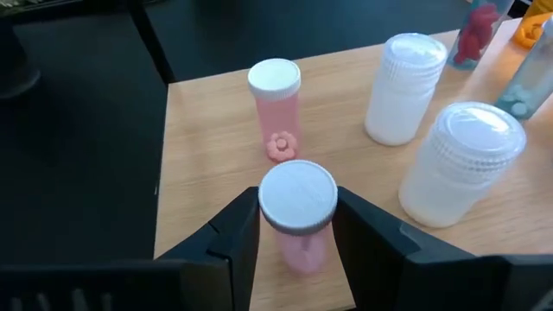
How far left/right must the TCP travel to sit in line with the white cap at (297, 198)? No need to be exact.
Left 3 mm
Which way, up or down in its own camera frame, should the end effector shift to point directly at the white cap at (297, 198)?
Up
